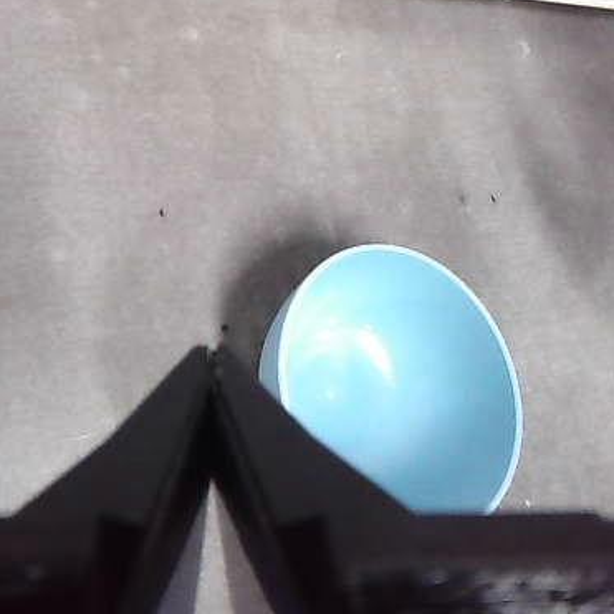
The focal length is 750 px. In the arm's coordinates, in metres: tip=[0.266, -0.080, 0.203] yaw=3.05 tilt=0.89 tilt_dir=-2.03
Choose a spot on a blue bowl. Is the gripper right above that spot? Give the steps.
Blue bowl: at (386, 356)
Where the gripper would land: (9, 505)
Gap right in the picture ≈ 0.168 m
Gap up in the picture ≈ 0.070 m
Picture right, in the arm's axes = (cos(yaw), sin(yaw)) = (cos(3.05), sin(3.05)) = (-0.996, 0.091)
Picture up, in the arm's axes = (-sin(yaw), cos(yaw)) = (-0.091, -0.996)
Move = gap right × picture right + gap up × picture up = 0.168 × (-0.996, 0.091) + 0.070 × (-0.091, -0.996) = (-0.174, -0.054) m
Target = tip + move = (0.266, -0.080) + (-0.174, -0.054) = (0.092, -0.134) m
Distance to move = √((-0.174)² + (-0.054)²) = 0.182 m
Lined up (within 0.02 m)? 0.182 ≥ 0.02, so no
